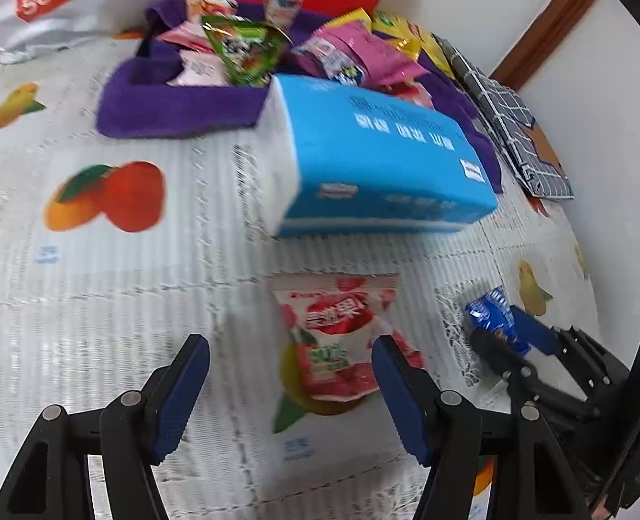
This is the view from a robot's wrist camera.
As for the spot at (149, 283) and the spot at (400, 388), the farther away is the spot at (149, 283).
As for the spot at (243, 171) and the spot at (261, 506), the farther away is the spot at (243, 171).
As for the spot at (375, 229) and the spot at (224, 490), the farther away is the spot at (375, 229).
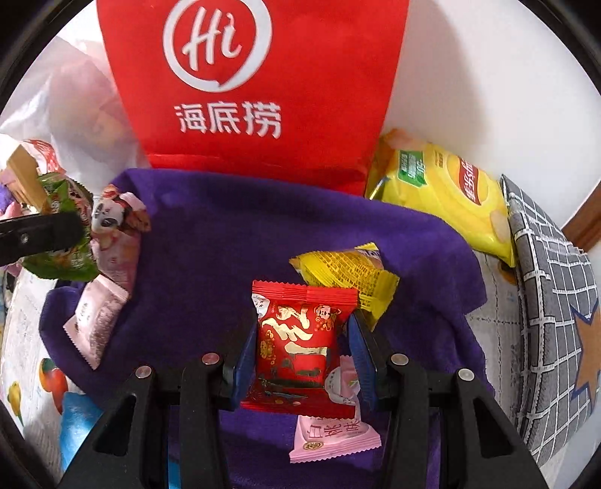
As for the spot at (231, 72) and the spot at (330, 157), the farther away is the spot at (330, 157).
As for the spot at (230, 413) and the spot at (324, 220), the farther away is the spot at (324, 220).
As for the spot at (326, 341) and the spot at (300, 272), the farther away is the spot at (300, 272).
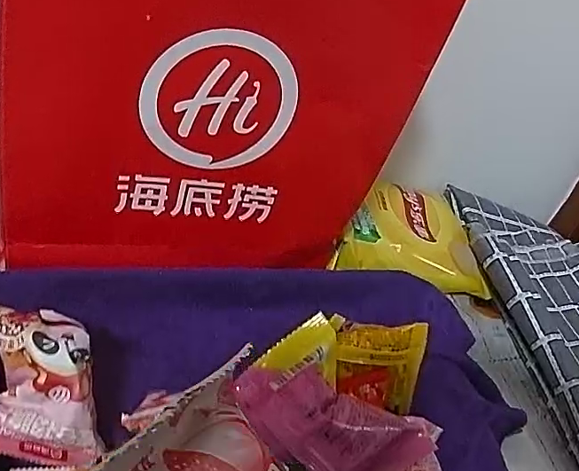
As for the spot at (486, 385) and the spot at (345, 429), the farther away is the spot at (486, 385).
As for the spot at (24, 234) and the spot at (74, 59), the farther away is the spot at (24, 234).
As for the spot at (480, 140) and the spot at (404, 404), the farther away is the spot at (480, 140).
